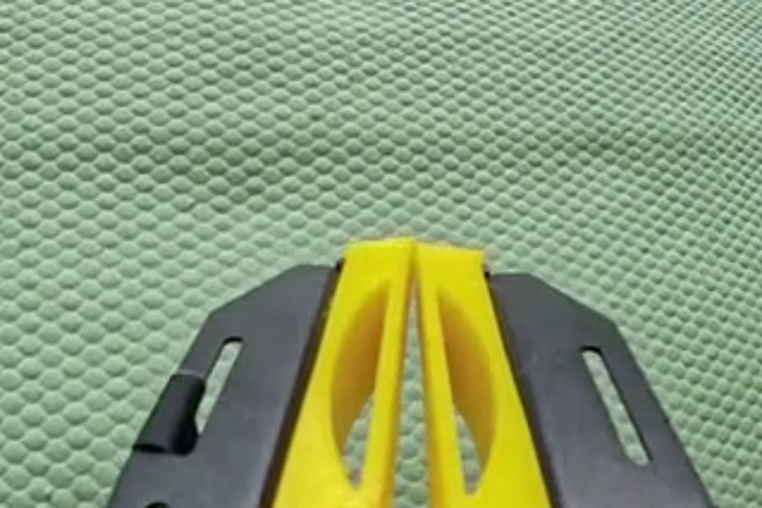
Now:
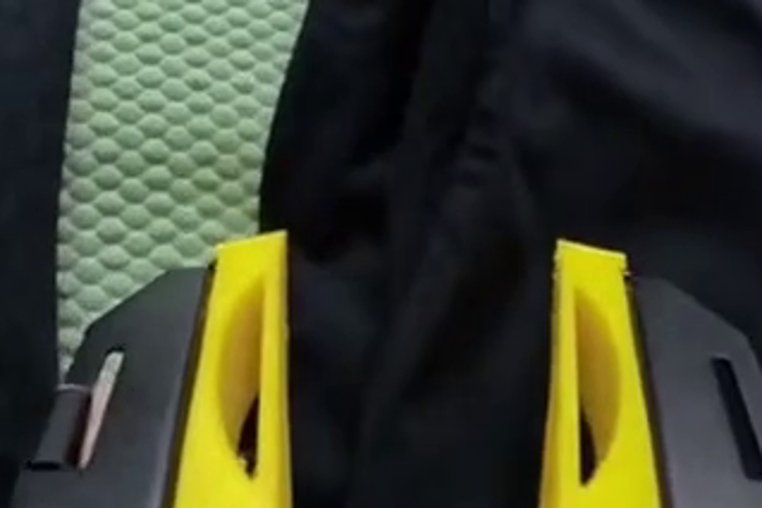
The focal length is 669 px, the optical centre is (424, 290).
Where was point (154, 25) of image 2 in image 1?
out of view
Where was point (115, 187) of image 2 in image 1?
out of view
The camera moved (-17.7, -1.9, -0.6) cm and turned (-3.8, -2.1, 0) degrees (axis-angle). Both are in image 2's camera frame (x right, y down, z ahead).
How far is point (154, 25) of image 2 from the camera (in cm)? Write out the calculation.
In image 1: out of view, so can't triangulate
Depth by eye ~ 18.6 cm
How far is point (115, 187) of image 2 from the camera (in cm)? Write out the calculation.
In image 1: out of view, so can't triangulate
Depth by eye ~ 17.3 cm
